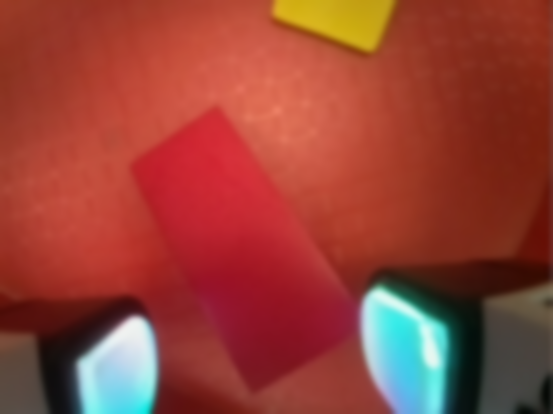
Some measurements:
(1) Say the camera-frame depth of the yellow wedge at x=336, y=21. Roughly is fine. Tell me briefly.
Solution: 8 cm, roughly.
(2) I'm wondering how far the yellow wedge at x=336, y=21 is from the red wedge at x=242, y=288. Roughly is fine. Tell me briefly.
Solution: Estimated: 8 cm.
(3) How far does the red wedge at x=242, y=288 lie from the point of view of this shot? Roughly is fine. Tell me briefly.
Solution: The red wedge at x=242, y=288 sits about 8 cm away.
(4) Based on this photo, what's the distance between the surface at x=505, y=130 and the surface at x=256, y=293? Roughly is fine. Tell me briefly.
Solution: Straight line: 10 cm.
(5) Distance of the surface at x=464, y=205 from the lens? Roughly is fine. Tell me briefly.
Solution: 9 cm or so.
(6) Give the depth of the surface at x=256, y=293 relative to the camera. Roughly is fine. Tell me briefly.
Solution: 8 cm, roughly.
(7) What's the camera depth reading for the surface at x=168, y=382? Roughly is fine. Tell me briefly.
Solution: Somewhere near 9 cm.
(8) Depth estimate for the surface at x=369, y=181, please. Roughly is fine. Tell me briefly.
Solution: Estimated at 9 cm.
